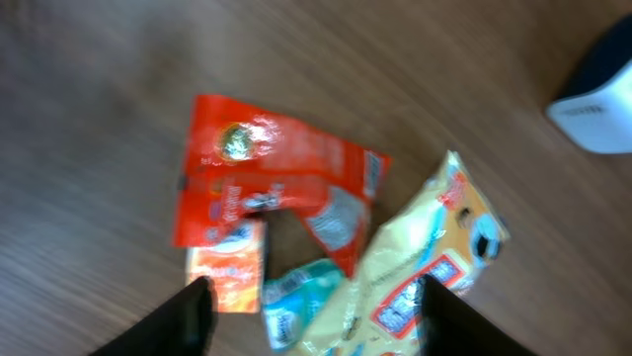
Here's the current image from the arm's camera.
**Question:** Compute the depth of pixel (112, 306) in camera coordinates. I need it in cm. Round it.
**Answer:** 25 cm

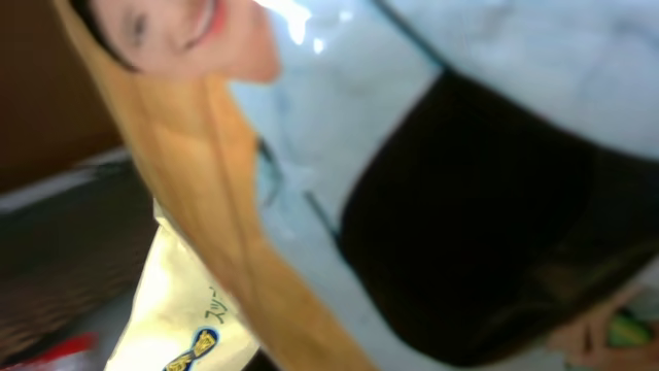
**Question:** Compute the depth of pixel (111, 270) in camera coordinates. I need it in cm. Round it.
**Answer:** 46 cm

